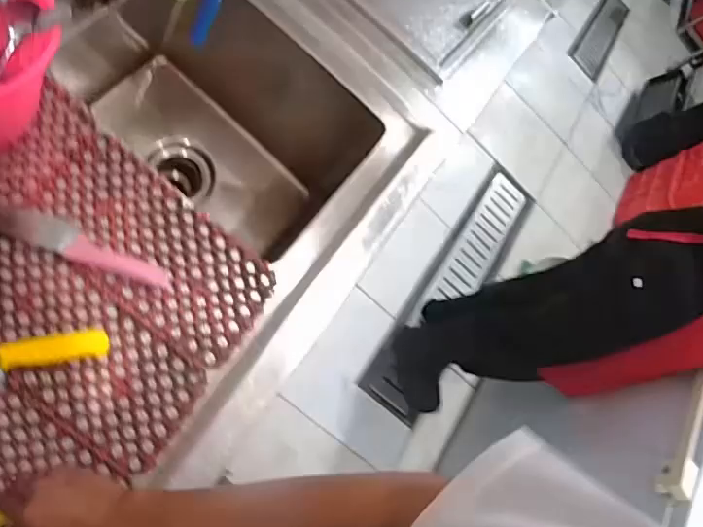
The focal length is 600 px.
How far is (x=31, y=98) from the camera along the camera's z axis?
53.9 centimetres

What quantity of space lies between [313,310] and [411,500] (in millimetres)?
347

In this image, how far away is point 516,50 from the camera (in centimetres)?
106.4

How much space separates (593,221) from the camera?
2276 millimetres

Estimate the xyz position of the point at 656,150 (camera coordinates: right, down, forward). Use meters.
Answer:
(1.348, -0.530, 2.407)

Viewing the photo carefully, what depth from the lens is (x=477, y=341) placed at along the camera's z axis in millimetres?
1442

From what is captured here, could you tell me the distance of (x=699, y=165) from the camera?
80.27 inches

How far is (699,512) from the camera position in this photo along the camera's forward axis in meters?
0.82

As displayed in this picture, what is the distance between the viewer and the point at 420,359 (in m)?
1.68

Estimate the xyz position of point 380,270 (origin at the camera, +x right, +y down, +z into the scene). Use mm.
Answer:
(80, 20, 1680)

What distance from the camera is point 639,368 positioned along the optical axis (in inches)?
41.40

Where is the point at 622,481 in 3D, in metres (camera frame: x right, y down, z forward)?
(0.528, 0.418, 1.027)

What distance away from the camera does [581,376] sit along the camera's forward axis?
1200 millimetres
